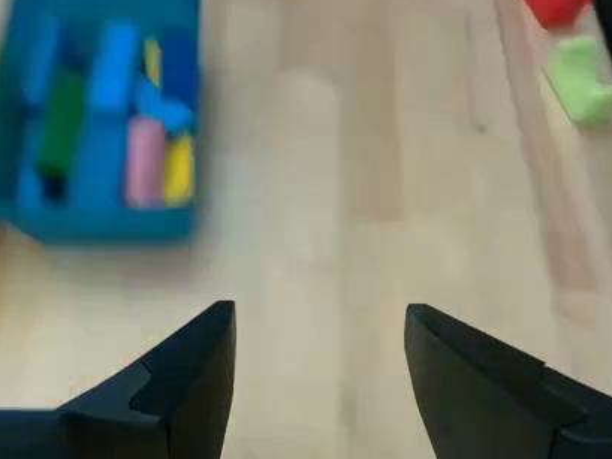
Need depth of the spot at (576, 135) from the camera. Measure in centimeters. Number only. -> 39.5
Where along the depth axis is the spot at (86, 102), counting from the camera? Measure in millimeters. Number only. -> 316
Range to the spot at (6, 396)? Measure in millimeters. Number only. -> 261
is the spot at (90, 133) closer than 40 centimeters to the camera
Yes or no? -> yes
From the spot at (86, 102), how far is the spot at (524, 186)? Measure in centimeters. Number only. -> 31.5
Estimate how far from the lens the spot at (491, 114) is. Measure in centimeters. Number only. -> 39.4
